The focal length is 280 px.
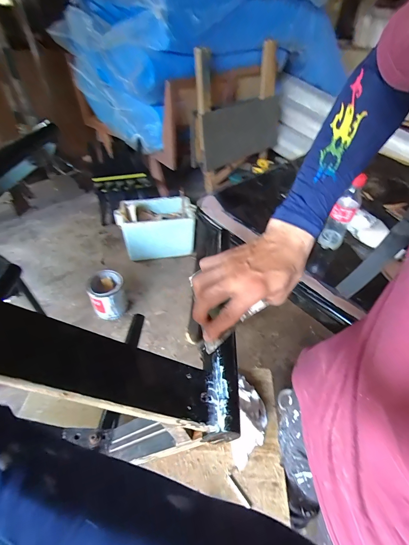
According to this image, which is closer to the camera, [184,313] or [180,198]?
[184,313]

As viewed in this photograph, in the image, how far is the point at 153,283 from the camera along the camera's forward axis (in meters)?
1.589

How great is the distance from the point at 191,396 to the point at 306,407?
8.91 inches

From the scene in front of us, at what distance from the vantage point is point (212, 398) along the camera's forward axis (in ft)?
1.157

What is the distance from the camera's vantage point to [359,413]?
1.064 ft

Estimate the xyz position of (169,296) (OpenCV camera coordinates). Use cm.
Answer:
(-18.9, 13.3, 151.3)

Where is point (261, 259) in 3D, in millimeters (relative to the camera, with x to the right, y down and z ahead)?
(67, -15, 327)

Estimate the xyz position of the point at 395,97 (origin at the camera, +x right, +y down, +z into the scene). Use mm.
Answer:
(229, -211, 334)

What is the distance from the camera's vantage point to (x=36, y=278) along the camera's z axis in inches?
61.29

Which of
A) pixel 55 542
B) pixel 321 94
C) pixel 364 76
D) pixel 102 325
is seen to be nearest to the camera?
pixel 55 542

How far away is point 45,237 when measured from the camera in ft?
5.964

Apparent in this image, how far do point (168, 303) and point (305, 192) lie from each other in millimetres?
1219

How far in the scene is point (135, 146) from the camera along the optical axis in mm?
1863

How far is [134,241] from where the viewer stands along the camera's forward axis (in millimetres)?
1618

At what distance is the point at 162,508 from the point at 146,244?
1.566 m

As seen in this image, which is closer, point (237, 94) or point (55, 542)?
point (55, 542)

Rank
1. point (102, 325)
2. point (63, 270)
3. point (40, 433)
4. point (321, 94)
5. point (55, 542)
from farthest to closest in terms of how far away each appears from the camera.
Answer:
point (321, 94) → point (63, 270) → point (102, 325) → point (40, 433) → point (55, 542)

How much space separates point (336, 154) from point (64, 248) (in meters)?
1.931

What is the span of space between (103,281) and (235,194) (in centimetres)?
84.1

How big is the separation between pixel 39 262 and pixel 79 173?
0.952m

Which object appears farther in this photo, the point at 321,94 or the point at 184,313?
the point at 321,94

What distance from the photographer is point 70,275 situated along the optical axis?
1.630 meters

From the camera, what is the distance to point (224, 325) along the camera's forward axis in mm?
329
